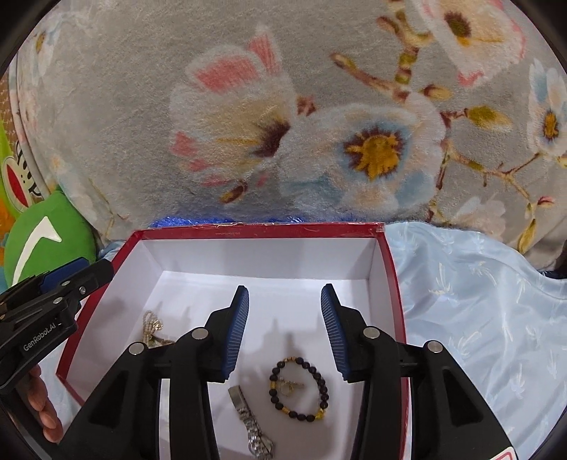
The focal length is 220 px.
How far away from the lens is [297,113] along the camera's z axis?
20.6cm

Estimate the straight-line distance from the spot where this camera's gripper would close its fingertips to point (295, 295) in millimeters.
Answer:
134

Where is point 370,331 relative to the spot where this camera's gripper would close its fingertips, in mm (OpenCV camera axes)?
(33, 0, -53)

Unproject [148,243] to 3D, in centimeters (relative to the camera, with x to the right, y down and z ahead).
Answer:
(-20.1, 0.9, 28.0)

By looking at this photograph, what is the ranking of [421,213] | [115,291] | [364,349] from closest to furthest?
[364,349]
[115,291]
[421,213]

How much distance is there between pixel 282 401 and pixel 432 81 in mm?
349

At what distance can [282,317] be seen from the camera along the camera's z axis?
24.1 cm

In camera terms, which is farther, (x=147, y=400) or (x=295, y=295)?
(x=295, y=295)

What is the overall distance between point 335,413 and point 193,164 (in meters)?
0.334

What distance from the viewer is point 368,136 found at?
0.208m

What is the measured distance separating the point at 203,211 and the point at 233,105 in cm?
18.5

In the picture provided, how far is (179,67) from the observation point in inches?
6.44

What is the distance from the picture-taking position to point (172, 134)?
0.233 metres

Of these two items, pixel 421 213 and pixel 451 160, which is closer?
pixel 451 160

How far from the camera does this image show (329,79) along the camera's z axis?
0.563ft

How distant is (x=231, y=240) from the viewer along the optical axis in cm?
24.4

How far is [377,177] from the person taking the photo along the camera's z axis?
0.244 metres

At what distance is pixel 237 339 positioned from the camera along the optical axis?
8.8 cm

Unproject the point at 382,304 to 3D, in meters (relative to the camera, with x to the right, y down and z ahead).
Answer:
(0.088, 0.060, 0.179)

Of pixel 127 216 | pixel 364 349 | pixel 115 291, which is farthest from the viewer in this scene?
pixel 127 216

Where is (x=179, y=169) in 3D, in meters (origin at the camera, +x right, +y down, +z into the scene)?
(-0.151, -0.097, 0.278)

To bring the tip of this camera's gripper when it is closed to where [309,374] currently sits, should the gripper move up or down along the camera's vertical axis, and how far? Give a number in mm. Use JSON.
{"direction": "down", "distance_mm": 98}

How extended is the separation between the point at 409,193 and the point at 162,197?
0.378 meters

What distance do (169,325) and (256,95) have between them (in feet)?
0.992

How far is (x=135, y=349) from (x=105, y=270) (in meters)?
0.101

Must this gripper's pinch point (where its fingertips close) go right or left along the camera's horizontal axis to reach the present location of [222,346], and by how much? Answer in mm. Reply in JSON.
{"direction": "left", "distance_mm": 25}

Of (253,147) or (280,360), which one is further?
(253,147)
